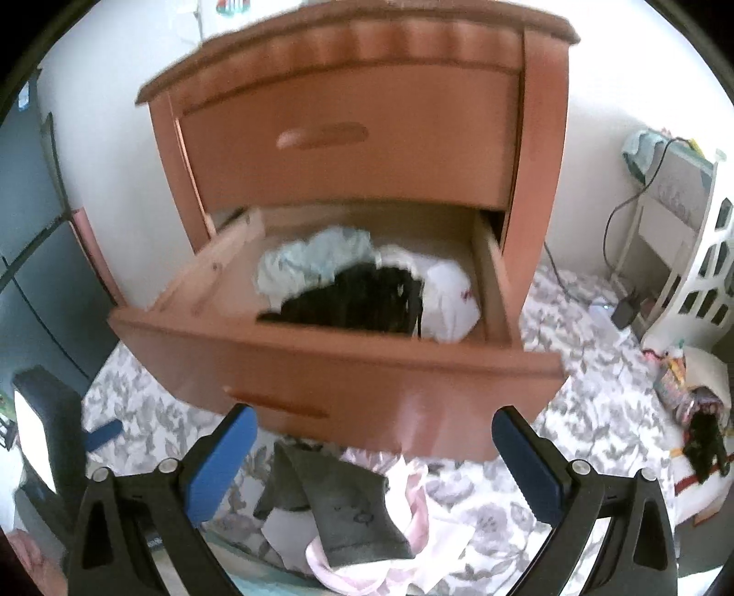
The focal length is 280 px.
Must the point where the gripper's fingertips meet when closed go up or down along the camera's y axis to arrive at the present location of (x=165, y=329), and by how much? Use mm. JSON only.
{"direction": "up", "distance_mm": 31}

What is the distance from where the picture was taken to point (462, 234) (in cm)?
39.5

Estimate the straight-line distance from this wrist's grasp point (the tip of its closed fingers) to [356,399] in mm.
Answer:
47

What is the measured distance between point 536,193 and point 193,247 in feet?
1.50

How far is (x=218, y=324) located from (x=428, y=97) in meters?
0.26

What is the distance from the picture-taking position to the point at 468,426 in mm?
175

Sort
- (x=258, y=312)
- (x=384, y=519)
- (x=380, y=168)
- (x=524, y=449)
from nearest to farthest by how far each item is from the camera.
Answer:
(x=524, y=449) → (x=384, y=519) → (x=380, y=168) → (x=258, y=312)

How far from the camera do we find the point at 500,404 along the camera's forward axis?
0.15 m

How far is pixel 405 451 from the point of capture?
23.0 centimetres

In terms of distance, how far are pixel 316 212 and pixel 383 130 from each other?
0.700 feet

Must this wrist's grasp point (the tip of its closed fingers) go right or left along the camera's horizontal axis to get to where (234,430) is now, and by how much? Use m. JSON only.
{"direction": "left", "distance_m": 0.050}

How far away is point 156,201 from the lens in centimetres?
75.2

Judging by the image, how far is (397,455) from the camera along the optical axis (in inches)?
9.26

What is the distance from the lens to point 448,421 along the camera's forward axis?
174 millimetres

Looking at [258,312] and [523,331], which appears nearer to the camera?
[258,312]

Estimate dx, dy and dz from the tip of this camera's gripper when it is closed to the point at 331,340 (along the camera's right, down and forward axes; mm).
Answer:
(-23, -27, 21)

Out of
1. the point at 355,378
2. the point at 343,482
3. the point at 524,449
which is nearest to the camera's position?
the point at 524,449

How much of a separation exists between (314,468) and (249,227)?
0.37 metres

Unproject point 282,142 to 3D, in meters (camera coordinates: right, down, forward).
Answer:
(-0.095, -0.192, 0.246)

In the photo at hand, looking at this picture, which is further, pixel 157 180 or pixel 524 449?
pixel 157 180

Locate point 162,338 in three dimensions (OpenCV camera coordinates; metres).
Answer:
(-0.165, 0.012, 0.178)

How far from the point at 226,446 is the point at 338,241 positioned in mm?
328

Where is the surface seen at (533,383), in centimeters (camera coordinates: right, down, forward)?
(8.5, 3.2, 12.9)

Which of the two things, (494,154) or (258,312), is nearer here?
(494,154)

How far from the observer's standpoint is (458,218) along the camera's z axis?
14.96 inches

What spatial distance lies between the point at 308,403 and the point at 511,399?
13.6 cm

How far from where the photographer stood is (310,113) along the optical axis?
219 mm
